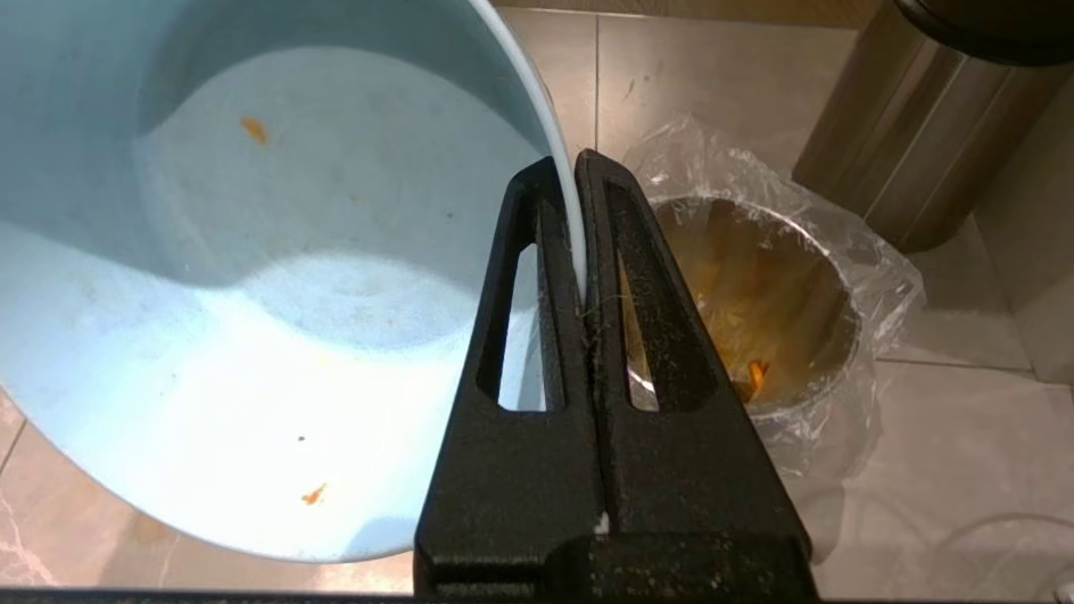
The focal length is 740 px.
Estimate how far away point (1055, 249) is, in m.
0.813
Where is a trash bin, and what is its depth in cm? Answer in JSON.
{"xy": [976, 39], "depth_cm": 72.3}
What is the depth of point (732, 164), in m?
0.620
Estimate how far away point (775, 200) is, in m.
0.602
